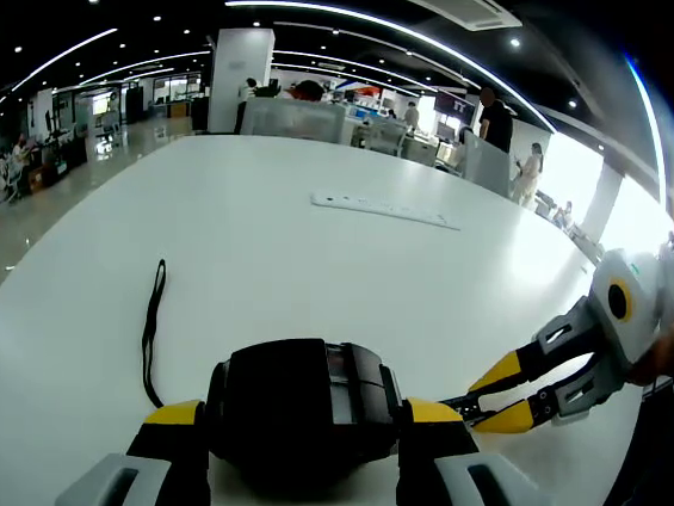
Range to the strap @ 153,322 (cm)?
From the lens, the strap @ 153,322 is about 15.1 cm away.
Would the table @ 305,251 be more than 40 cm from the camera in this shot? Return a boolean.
False
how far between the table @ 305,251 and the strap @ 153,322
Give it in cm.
The table @ 305,251 and the strap @ 153,322 are 17.1 cm apart.
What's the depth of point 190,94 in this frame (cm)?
The z-distance from the camera to point 190,94 is 419.4 cm.
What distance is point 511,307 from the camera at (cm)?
From the lens, point 511,307 is about 28.2 cm away.
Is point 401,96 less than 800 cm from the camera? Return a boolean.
True
